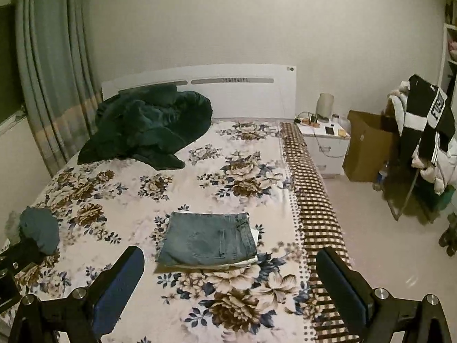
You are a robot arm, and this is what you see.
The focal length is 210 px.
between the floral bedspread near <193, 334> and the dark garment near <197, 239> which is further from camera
the dark garment
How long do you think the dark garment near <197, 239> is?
~316 millimeters
